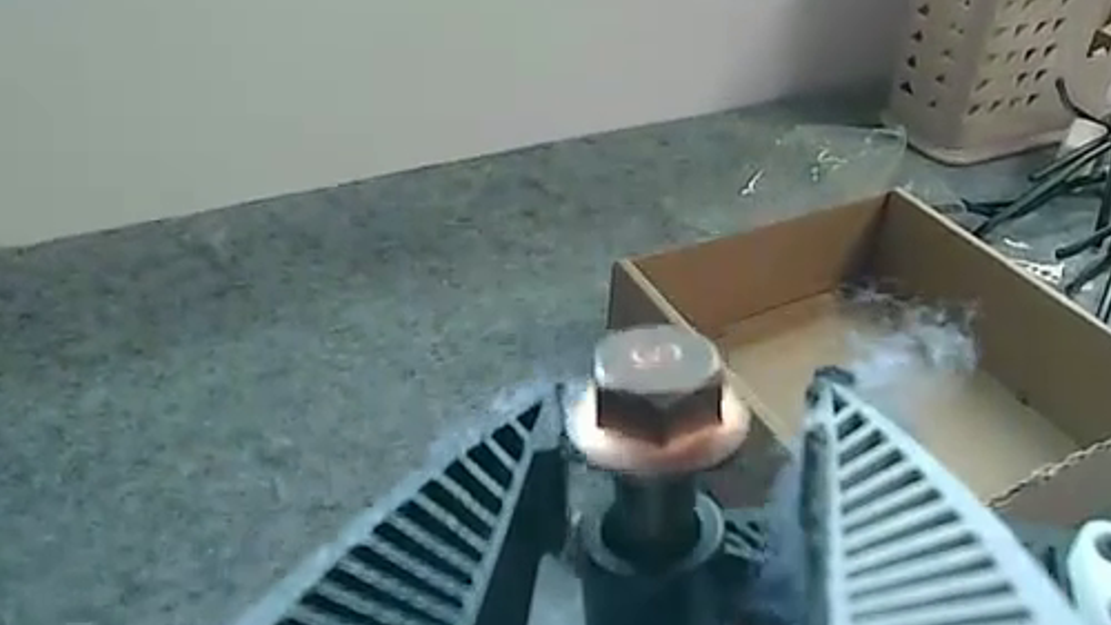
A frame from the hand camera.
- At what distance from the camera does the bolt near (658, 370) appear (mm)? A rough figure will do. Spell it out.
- One hundred sixteen millimetres.
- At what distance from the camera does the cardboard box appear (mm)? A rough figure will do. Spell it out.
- Four hundred two millimetres.
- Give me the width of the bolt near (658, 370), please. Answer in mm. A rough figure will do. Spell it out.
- Fourteen millimetres.
